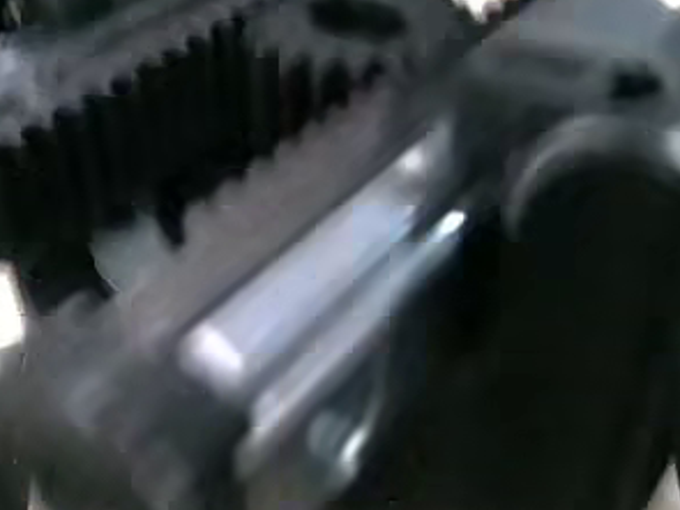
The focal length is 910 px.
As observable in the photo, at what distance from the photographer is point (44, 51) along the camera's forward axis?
65mm

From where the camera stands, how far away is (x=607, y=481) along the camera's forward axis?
2.61 inches

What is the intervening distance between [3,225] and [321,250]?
22mm

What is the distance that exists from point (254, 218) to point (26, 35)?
0.025 meters

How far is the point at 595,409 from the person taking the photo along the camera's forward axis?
6.2 cm

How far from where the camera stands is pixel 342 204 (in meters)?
0.056

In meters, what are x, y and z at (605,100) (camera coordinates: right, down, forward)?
(0.015, -0.009, 0.055)

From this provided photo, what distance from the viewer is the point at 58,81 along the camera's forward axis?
0.204 ft

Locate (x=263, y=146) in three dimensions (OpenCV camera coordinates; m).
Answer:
(-0.006, -0.008, 0.071)

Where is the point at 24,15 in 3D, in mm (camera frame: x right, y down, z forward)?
(-24, -18, 68)

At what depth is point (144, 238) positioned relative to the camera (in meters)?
0.066

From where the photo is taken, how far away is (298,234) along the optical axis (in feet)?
0.178

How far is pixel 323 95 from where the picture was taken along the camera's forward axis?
0.067 meters

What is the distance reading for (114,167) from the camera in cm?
6.5
